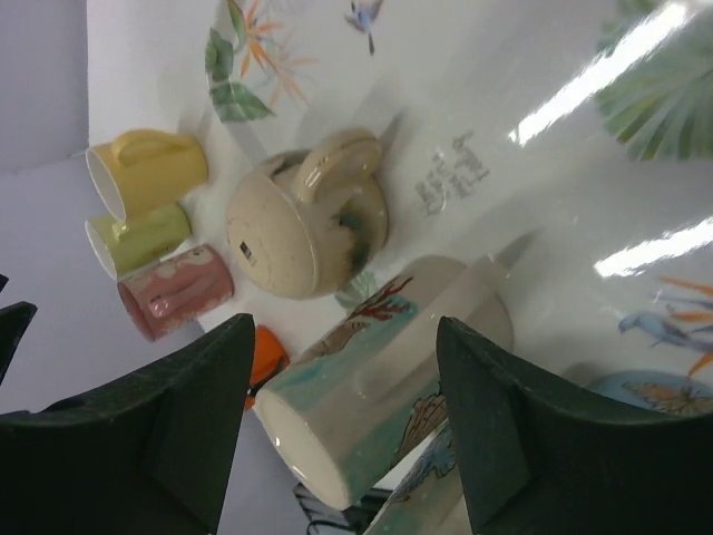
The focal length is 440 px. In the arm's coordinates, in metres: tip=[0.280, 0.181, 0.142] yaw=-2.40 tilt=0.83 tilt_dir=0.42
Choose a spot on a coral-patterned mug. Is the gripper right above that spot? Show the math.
Coral-patterned mug: pixel (380, 368)
Spot straight below the gripper: (535, 197)
Offset right in the image ≈ -0.013 m
Offset up in the image ≈ -0.065 m
Image right, in the arm's axes = (cos(yaw), sin(yaw)) = (cos(-2.40), sin(-2.40)) = (-0.737, -0.675)
Image up, in the arm's axes = (-sin(yaw), cos(yaw)) = (0.675, -0.737)
Move = offset right * image right + offset up * image up = -0.013 * (-0.737, -0.675) + (-0.065) * (0.675, -0.737) = (-0.034, 0.057) m
Goal = tip + move = (0.280, 0.181) + (-0.034, 0.057) = (0.246, 0.238) m
Distance to move = sqrt((-0.034)^2 + 0.057^2) = 0.066 m
Lined up (within 0.02 m)? 0.066 >= 0.02, so no
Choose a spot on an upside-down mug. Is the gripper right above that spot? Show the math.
Upside-down mug: pixel (306, 217)
Spot straight below the gripper: (535, 197)
Offset right in the image ≈ -0.101 m
Offset up in the image ≈ -0.028 m
Image right, in the arm's axes = (cos(yaw), sin(yaw)) = (cos(-2.40), sin(-2.40)) = (-0.737, -0.675)
Image up, in the arm's axes = (-sin(yaw), cos(yaw)) = (0.675, -0.737)
Move = offset right * image right + offset up * image up = -0.101 * (-0.737, -0.675) + (-0.028) * (0.675, -0.737) = (0.056, 0.089) m
Goal = tip + move = (0.280, 0.181) + (0.056, 0.089) = (0.336, 0.270) m
Distance to move = sqrt(0.056^2 + 0.089^2) = 0.105 m
Lined up (within 0.02 m)? 0.105 >= 0.02, so no
